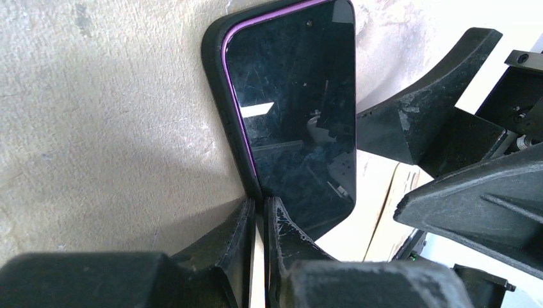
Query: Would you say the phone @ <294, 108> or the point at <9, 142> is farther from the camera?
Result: phone @ <294, 108>
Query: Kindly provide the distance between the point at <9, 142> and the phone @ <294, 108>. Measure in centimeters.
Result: 10.1
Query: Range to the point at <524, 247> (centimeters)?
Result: 12.8
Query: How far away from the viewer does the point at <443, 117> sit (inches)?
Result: 7.6
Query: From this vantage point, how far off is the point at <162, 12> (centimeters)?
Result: 9.3
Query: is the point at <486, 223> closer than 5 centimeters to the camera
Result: no
